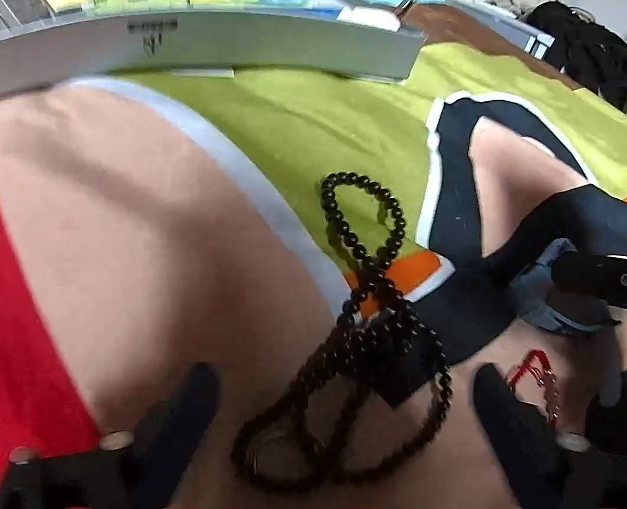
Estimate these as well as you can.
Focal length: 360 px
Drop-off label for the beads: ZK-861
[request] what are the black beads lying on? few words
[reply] a colorful printed fabric
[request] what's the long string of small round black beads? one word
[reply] necklace
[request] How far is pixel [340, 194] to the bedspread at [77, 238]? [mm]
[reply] ~112 millimeters
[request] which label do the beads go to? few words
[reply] ZK-861
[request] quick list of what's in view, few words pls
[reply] black beads, red bracelet, grey box-like object, colorful fabric, gripper fingers
